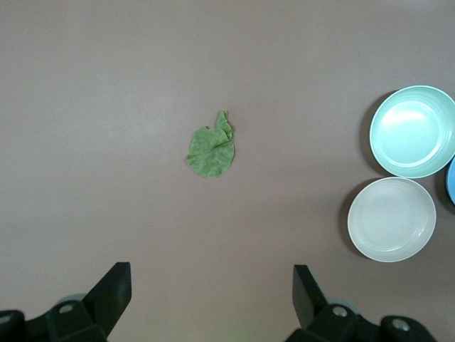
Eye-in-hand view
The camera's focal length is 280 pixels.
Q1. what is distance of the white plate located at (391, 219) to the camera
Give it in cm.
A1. 63.3

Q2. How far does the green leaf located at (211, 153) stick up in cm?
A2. 2.1

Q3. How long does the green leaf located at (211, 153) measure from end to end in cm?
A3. 15.0

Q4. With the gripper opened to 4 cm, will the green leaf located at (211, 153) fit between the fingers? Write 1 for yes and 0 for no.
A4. 0

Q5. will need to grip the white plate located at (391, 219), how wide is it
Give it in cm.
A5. 19.6

